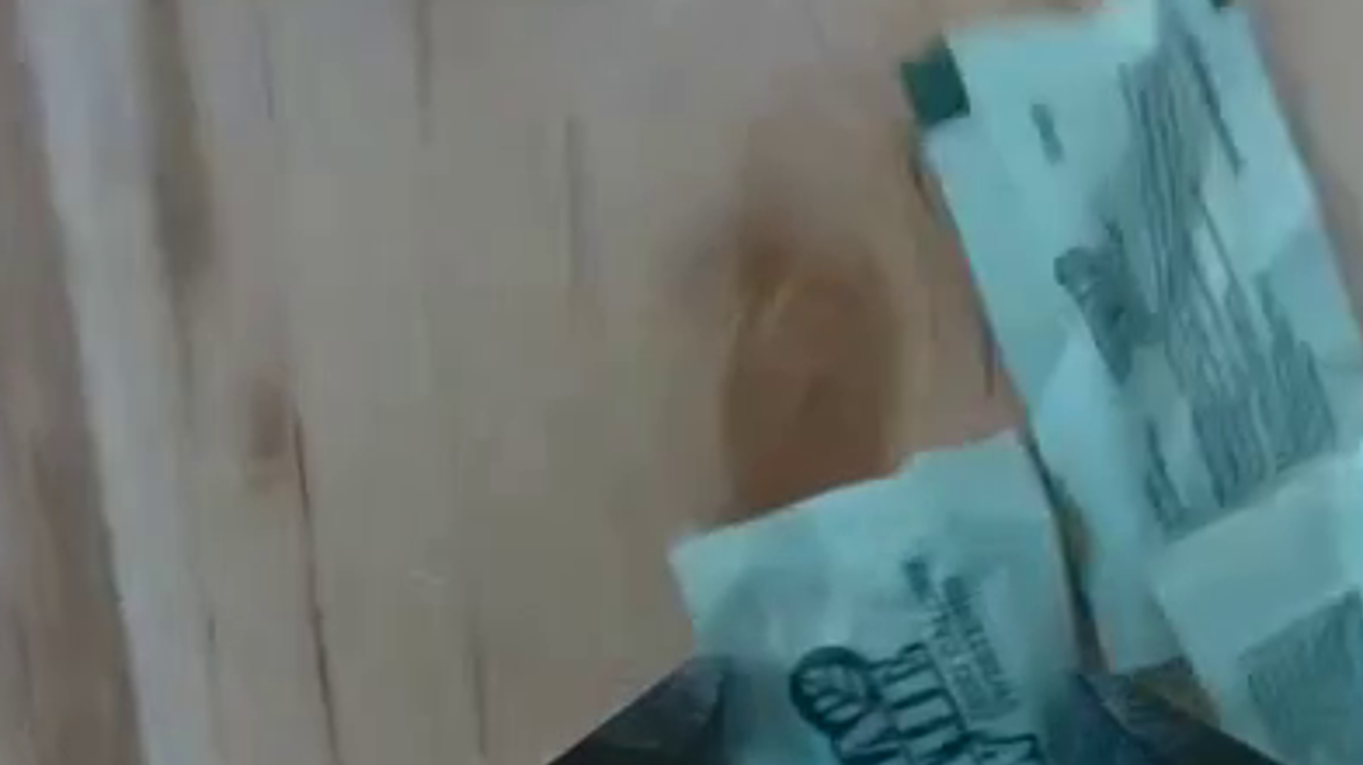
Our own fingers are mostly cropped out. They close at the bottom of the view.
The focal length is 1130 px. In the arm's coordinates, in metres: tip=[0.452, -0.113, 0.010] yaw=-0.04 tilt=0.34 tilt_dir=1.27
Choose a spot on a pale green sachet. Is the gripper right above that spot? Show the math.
Pale green sachet: at (1117, 168)
Going straight down, the gripper lands at: (916, 728)
Offset right in the image ≈ 0.019 m
Offset up in the image ≈ 0.054 m
Image right, in the arm's axes = (cos(yaw), sin(yaw)) = (cos(-0.04), sin(-0.04)) = (0.999, -0.040)
Image up, in the arm's axes = (-sin(yaw), cos(yaw)) = (0.040, 0.999)
Move = offset right × image right + offset up × image up = 0.019 × (0.999, -0.040) + 0.054 × (0.040, 0.999) = (0.021, 0.053) m
Target = tip + move = (0.452, -0.113) + (0.021, 0.053) = (0.473, -0.060) m
Distance to move = √(0.021² + 0.053²) = 0.057 m
Lined up (within 0.02 m)? 0.057 ≥ 0.02, so no
